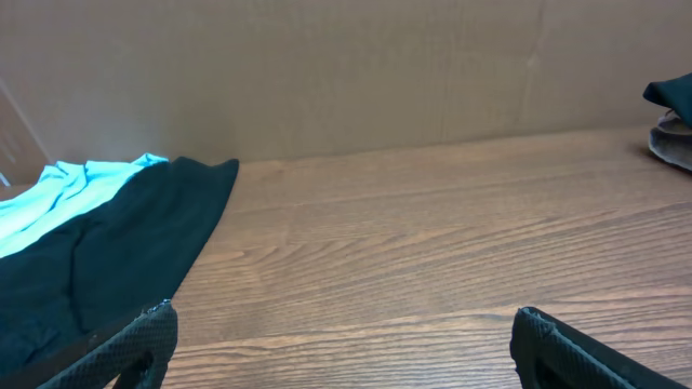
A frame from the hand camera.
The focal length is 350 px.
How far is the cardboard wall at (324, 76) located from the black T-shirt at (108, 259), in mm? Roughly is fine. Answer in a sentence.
As the crow flies, the cardboard wall at (324, 76) to the black T-shirt at (108, 259) is 378 millimeters.

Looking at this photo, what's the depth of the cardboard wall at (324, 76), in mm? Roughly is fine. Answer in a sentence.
The image puts the cardboard wall at (324, 76) at a depth of 545 millimeters.

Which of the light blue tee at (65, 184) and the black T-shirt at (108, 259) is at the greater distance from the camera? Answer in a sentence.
Of the light blue tee at (65, 184) and the black T-shirt at (108, 259), the one sitting further away is the light blue tee.

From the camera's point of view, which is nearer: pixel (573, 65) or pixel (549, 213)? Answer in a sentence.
When pixel (573, 65) and pixel (549, 213) are compared by distance to the camera, the closer is pixel (549, 213).

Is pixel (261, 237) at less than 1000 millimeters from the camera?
Yes.

